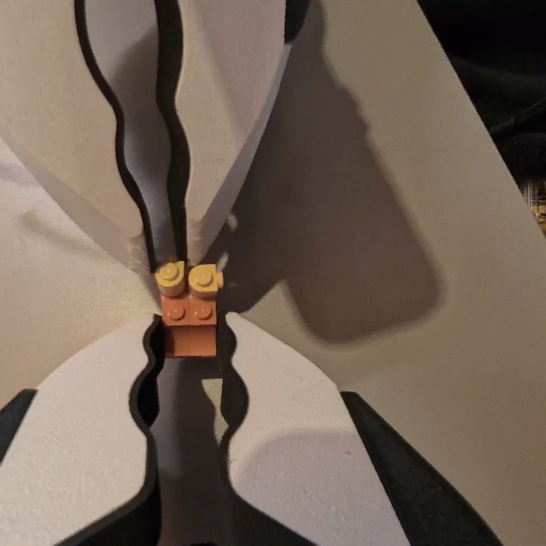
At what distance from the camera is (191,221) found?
10.7 cm

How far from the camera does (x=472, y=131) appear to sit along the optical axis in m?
0.18

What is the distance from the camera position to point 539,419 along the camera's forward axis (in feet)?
0.50

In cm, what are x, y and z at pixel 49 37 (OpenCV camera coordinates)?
(-4.2, -4.2, 8.0)

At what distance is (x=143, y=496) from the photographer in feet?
0.20

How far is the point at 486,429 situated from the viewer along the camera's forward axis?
0.490ft

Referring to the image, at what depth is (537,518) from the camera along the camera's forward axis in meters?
0.14

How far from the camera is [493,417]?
0.15 meters

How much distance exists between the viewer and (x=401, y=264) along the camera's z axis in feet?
0.55

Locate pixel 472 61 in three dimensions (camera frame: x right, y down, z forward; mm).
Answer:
(87, -93, 248)

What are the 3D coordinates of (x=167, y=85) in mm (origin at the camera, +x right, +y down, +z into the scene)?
(-25, -38, 98)

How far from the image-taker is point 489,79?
24.0cm
